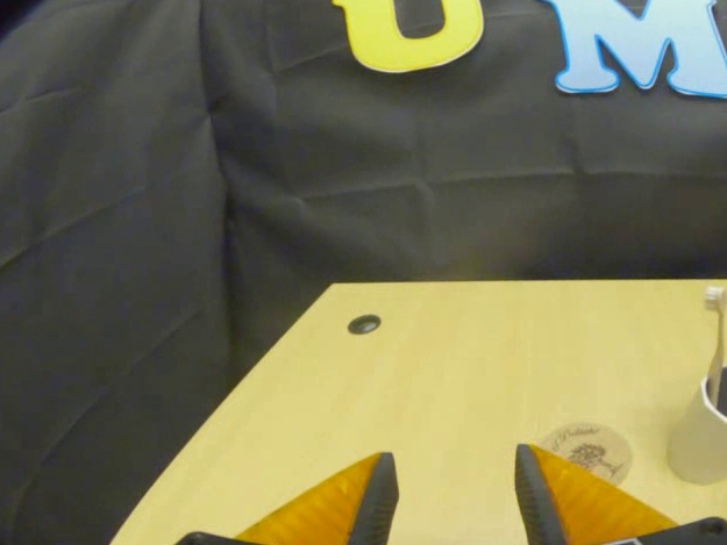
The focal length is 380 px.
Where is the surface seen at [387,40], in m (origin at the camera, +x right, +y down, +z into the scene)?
(0.014, -0.546, 0.619)

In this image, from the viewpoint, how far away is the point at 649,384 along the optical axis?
0.309 m

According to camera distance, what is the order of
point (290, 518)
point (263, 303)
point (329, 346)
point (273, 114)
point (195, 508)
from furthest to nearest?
point (263, 303) > point (273, 114) > point (329, 346) > point (195, 508) > point (290, 518)

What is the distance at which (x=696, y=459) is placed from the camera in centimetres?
17.0

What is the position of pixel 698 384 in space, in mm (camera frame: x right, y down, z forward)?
(380, 146, 274)

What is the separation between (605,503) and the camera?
73mm

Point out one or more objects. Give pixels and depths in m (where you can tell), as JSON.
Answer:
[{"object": "round brown coaster", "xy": [589, 451], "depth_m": 0.260}, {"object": "pale wooden desktop", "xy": [461, 373], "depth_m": 0.431}, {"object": "upright toothbrush", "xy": [717, 338]}, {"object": "white cup", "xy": [714, 439], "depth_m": 0.154}]

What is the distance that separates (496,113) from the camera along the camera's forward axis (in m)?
0.613

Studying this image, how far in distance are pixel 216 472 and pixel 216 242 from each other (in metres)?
0.710

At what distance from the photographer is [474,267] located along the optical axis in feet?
2.520

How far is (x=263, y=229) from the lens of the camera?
36.48 inches

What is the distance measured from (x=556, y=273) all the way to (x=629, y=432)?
19.45 inches

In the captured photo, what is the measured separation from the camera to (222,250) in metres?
0.957

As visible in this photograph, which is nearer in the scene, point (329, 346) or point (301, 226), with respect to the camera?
point (329, 346)

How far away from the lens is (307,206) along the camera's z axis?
2.795 ft

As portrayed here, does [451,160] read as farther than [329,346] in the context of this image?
Yes

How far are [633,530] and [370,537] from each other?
0.248 ft

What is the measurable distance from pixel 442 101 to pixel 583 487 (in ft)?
2.394
